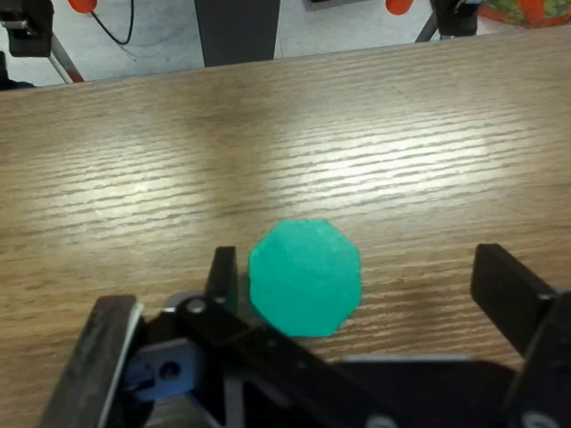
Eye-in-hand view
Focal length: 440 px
Estimate the distance from the camera to point x=482, y=81.
Maybe 214 millimetres.
How big is the depth gap between point x=562, y=59 and point x=166, y=340?
Depth difference is 110 millimetres.
Is it point x=532, y=106 or point x=404, y=395 that's closer to the camera?
Looks like point x=404, y=395.
I need to know: is point x=420, y=144 over 500 millimetres from the camera?
No
Estimate depth: point x=64, y=101.
The depth is 192 millimetres.
